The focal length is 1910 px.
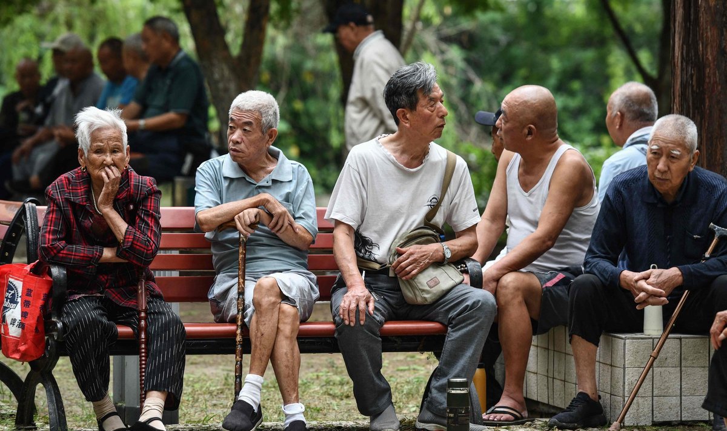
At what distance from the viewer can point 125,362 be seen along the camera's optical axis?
10039 millimetres

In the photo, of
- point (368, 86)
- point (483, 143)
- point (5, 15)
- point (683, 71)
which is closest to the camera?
point (683, 71)

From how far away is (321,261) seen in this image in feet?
32.8

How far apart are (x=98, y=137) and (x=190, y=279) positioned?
133cm

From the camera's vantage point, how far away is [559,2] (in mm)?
48406

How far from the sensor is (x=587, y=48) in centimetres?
5194

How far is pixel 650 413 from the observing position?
9.14 meters

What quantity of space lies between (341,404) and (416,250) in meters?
2.89

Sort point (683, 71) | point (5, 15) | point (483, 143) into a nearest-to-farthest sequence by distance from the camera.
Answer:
point (683, 71) → point (5, 15) → point (483, 143)

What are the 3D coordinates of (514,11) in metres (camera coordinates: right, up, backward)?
(4.10, 5.54, -51.81)

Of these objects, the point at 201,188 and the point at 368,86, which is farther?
the point at 368,86

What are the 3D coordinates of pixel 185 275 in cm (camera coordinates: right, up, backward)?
(-95, -32, -1022)

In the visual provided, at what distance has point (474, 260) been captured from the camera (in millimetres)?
9383

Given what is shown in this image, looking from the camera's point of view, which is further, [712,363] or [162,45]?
[162,45]

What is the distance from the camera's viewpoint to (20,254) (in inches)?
820

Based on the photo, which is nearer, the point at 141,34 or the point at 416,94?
the point at 416,94

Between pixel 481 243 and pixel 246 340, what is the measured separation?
2088mm

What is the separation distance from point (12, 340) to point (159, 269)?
145cm

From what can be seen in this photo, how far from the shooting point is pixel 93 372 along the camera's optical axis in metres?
8.22

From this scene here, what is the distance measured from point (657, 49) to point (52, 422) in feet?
142

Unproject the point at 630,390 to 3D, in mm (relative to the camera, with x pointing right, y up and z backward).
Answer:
(1270, -831, -9062)

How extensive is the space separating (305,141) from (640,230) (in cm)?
3692

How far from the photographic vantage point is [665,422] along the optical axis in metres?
9.23
